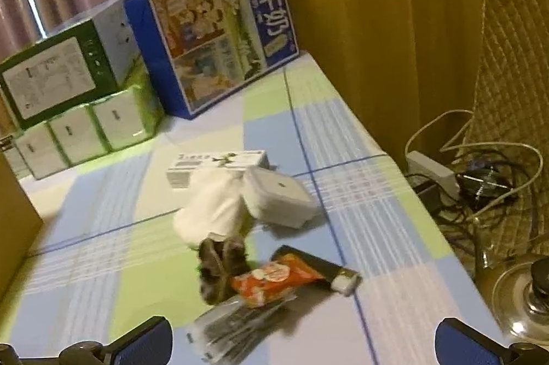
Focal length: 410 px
Which sits in front relative to the camera, the cardboard box at 84,60 or the white case at 275,198?
Answer:
The white case is closer.
